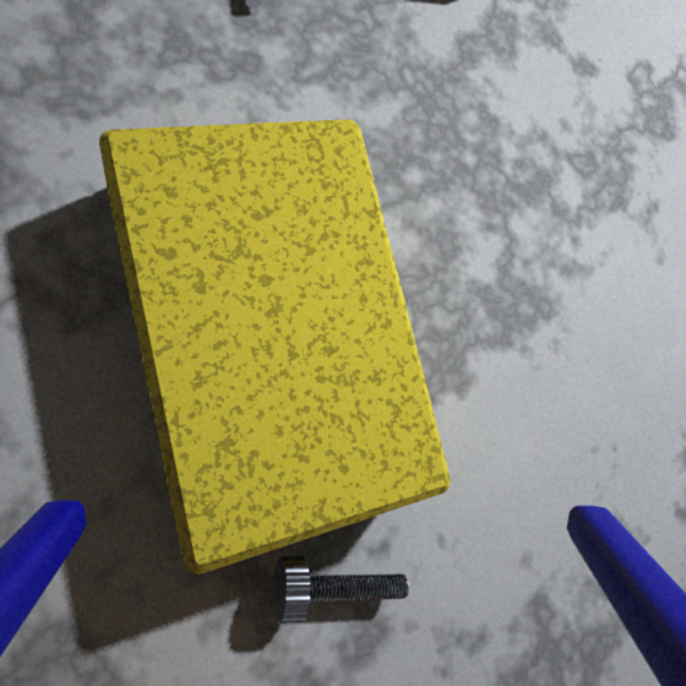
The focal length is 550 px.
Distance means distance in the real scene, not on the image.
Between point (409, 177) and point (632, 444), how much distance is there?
0.11 meters

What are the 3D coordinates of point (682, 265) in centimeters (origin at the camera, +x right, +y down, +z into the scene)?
(12.4, -2.8, 20.0)

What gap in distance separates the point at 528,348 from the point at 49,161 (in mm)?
143

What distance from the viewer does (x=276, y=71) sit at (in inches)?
6.27

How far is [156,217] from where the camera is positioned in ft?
0.37

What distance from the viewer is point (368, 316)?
0.409 feet

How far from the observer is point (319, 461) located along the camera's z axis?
0.378 feet

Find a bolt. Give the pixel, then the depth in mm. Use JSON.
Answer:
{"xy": [303, 588], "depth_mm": 122}

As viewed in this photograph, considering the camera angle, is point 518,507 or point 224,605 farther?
point 518,507

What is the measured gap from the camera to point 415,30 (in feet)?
0.59

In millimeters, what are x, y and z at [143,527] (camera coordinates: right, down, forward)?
(-46, 43, 127)

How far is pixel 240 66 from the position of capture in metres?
0.16

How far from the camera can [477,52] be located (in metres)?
0.19

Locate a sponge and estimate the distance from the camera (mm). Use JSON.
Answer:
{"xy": [270, 332], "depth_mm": 117}

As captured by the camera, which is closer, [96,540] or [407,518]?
[96,540]

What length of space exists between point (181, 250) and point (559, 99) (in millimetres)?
153

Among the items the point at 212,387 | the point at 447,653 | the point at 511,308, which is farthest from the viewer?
the point at 511,308

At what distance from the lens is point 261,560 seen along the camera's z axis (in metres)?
0.13

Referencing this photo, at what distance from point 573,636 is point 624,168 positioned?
0.519 feet
